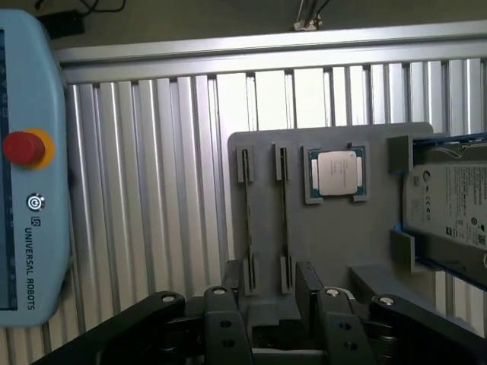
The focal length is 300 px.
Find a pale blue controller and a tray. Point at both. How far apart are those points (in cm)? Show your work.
Pale blue controller: pixel (30, 75), depth ≈ 26.7 cm
Tray: pixel (334, 243), depth ≈ 30.7 cm
Gap in the image plane ≈ 32.7 cm
Depth gap = 30.7 - 26.7 = 4.0 cm
Distance = sqrt(gap in the image plane^2 + depth gap^2) = sqrt(32.7^2 + 4.0^2) = 32.9 cm
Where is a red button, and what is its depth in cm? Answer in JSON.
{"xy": [23, 147], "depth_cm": 25.2}
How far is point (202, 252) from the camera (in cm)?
31.6
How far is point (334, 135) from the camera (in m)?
0.302
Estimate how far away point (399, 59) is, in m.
0.306
